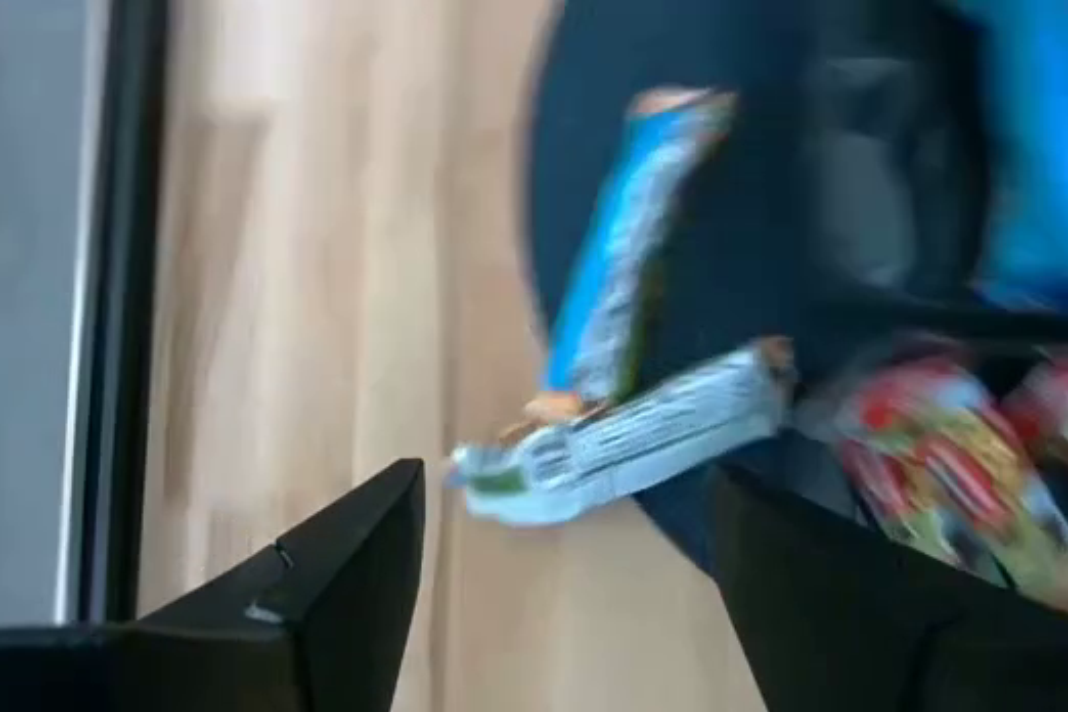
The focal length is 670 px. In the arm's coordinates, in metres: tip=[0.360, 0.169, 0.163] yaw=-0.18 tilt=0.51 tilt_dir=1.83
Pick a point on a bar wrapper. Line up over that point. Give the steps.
Bar wrapper: pixel (588, 451)
Going straight down, the gripper lands at: (618, 465)
Offset right in the picture: about -0.010 m
Offset up in the picture: about 0.004 m
Picture right, in the arm's axes = (cos(yaw), sin(yaw)) = (cos(-0.18), sin(-0.18)) = (0.984, -0.179)
Picture up, in the arm's axes = (-sin(yaw), cos(yaw)) = (0.179, 0.984)
Move = offset right * picture right + offset up * picture up = -0.010 * (0.984, -0.179) + 0.004 * (0.179, 0.984) = (-0.009, 0.006) m
Target = tip + move = (0.360, 0.169) + (-0.009, 0.006) = (0.351, 0.175) m
Distance to move = sqrt((-0.009)^2 + 0.006^2) = 0.011 m
Lined up before the move (within 0.02 m)? 0.011 < 0.02, so yes
